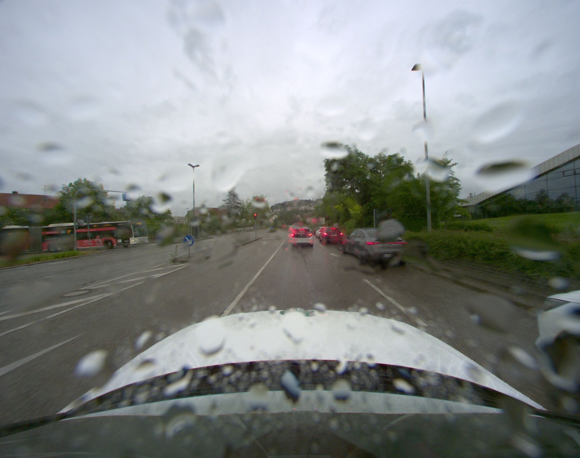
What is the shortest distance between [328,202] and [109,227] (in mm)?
53196

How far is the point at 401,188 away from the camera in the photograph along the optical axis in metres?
14.4

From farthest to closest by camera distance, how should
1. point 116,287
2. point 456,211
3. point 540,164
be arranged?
point 540,164
point 456,211
point 116,287

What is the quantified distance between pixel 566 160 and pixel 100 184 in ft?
285

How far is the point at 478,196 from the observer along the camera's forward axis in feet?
186

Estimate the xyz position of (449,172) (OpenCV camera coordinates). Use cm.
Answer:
(1954, -684, 2734)

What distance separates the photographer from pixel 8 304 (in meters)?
4.70

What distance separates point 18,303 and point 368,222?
21.8 m

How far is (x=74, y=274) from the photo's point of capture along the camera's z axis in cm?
801

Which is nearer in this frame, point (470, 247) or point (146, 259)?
point (470, 247)

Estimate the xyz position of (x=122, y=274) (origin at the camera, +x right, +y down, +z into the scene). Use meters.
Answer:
(-5.98, 1.62, 7.59)

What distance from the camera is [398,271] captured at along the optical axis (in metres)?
7.58

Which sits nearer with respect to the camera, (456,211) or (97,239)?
(97,239)

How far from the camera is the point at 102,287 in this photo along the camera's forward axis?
19.1 feet

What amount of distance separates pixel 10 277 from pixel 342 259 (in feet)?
41.2

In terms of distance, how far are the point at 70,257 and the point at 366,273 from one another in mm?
17463

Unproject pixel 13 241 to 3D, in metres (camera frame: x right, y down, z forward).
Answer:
(-29.77, 1.46, 23.01)

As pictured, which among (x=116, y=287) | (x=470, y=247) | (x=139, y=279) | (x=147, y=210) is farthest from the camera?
(x=147, y=210)

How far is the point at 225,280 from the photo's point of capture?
6.44 m

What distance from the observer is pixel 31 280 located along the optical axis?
281 inches

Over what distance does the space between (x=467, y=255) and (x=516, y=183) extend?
6103 cm

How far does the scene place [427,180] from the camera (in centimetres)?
1360

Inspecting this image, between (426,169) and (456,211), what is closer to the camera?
(426,169)
